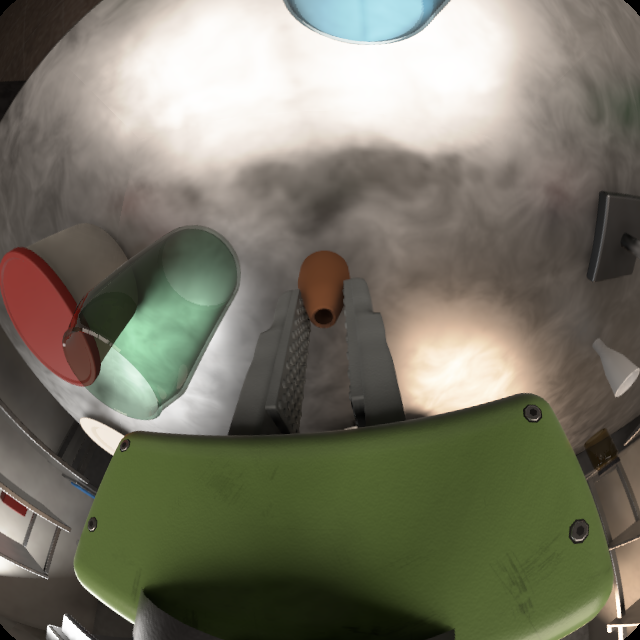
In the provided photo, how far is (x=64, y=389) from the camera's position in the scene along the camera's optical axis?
35.9 cm

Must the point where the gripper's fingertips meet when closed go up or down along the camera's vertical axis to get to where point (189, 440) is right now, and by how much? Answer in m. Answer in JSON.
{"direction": "down", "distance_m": 0.045}

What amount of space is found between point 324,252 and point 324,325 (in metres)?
0.04

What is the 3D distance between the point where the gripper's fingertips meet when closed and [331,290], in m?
0.03

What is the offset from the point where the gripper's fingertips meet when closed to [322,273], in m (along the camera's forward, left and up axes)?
(-0.022, 0.003, 0.005)

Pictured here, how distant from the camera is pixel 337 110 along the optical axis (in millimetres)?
136

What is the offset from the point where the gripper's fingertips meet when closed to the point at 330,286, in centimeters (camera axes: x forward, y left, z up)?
(-2.7, -0.1, -0.2)

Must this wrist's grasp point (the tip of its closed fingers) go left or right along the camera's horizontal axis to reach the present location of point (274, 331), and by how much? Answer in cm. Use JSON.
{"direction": "left", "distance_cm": 2.1}

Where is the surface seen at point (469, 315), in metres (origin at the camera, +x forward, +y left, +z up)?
(0.224, -0.141, 0.004)

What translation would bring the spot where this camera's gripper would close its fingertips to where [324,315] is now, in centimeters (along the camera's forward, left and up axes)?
(-1.7, 0.2, -1.5)

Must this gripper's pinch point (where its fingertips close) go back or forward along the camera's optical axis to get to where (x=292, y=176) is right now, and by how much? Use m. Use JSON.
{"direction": "forward", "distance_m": 0.019}

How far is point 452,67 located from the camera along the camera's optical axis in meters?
0.11

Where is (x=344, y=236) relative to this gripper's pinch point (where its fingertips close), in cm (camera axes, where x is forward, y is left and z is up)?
(4.3, -1.4, 4.4)

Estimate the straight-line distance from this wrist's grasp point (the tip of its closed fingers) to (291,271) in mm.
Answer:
70

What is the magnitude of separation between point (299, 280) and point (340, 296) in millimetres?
26

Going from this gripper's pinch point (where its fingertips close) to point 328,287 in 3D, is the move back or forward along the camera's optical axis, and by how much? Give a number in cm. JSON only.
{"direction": "back", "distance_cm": 2.8}

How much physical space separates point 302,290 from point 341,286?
0.02 metres

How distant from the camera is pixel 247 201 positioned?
0.572ft

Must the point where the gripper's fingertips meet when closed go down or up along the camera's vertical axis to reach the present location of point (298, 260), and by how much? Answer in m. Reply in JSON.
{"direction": "up", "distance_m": 0.029}

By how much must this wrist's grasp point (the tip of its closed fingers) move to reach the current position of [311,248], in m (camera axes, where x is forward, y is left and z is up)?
(0.050, 0.010, 0.037)
